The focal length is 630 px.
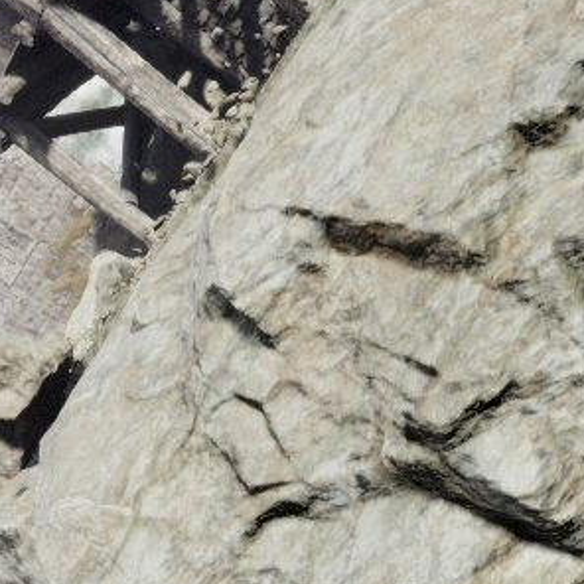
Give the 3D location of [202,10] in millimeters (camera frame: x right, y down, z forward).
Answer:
(-1443, -4463, 9671)

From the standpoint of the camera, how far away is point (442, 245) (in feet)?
12.2

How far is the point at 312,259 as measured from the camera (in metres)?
4.53

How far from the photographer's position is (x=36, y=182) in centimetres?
2062

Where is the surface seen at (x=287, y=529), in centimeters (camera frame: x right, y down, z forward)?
(-6, 167, 457)

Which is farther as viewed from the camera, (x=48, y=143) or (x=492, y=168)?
(x=48, y=143)

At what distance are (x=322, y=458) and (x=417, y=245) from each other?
5.01ft

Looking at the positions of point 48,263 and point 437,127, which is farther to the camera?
point 48,263

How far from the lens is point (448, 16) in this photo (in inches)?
175

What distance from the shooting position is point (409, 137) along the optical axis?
4.07 m

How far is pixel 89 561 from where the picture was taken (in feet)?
16.7

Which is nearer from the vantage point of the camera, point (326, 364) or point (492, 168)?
point (492, 168)

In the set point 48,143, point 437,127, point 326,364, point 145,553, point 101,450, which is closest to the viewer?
point 437,127

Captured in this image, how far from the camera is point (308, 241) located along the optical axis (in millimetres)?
4498

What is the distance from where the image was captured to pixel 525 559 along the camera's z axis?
372cm

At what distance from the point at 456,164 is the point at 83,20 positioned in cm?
629

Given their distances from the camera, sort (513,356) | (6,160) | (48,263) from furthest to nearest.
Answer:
1. (48,263)
2. (6,160)
3. (513,356)

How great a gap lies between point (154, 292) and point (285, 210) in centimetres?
192

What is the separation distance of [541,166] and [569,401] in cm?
127

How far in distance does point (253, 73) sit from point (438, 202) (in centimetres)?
720

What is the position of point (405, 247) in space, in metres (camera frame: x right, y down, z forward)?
(0.67, -0.28, 3.96)

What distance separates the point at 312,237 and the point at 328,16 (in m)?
2.49

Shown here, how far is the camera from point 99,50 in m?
8.04
